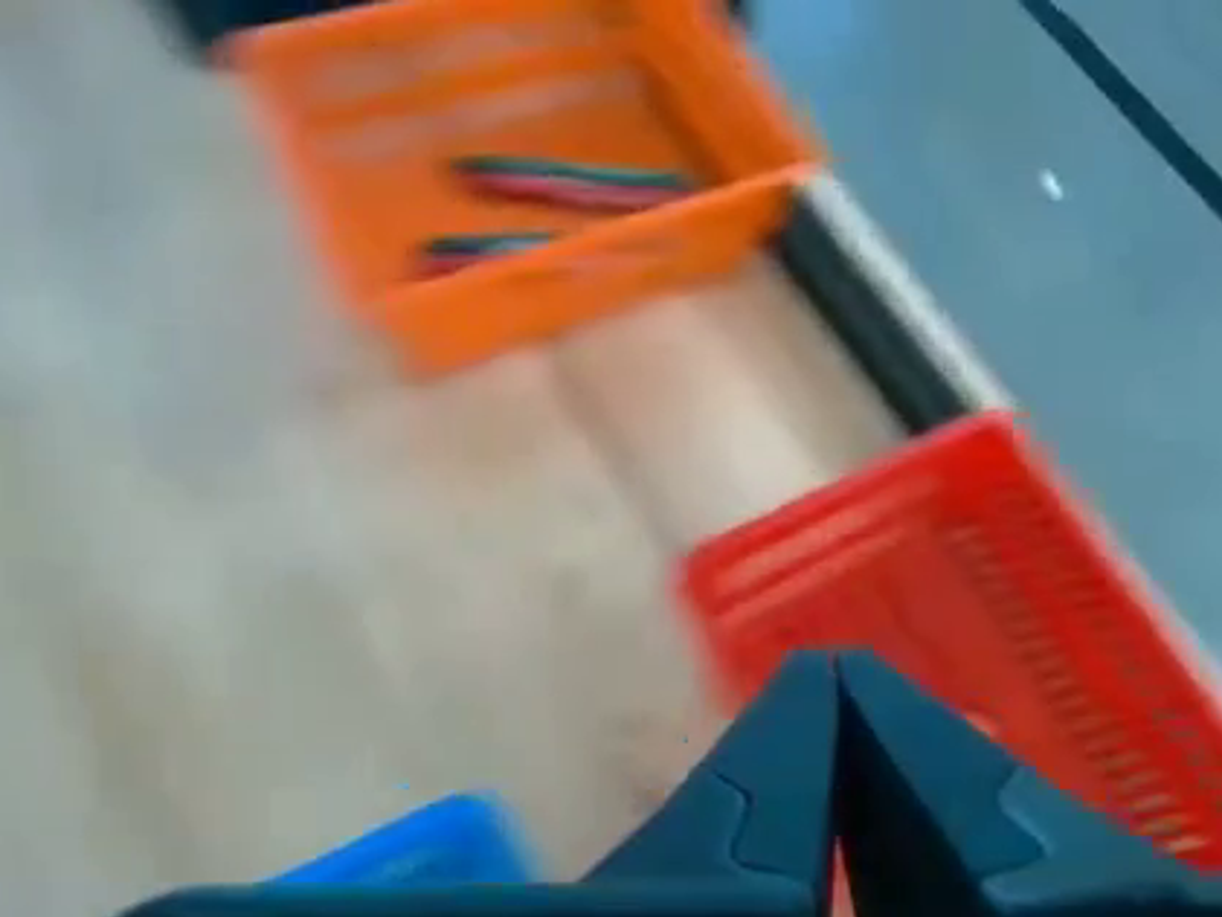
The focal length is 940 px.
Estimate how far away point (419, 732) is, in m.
0.26
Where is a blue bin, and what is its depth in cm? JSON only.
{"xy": [448, 843], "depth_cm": 20.3}
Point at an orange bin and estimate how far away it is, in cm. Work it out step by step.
Pixel: (402, 85)
Edges: (305, 216), (748, 57)
Size in the image = √((748 - 305)² + (216 - 57)²) = 471 px
Real size ≈ 15.1 cm
Distance = focal length × real size / size in the image = 940 × 15.1 / 471 = 30.1 cm
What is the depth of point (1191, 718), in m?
0.26
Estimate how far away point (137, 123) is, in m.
0.33
